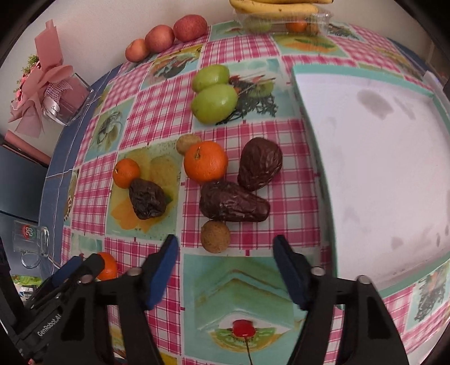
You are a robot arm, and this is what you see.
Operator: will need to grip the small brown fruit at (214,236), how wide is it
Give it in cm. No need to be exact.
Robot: 2 cm
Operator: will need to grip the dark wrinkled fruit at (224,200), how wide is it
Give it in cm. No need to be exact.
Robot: 3 cm
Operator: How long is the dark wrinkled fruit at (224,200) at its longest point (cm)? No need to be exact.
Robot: 5 cm
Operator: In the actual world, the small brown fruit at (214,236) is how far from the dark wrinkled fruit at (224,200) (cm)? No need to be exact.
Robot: 3 cm
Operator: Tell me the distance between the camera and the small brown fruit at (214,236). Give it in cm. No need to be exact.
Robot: 12 cm
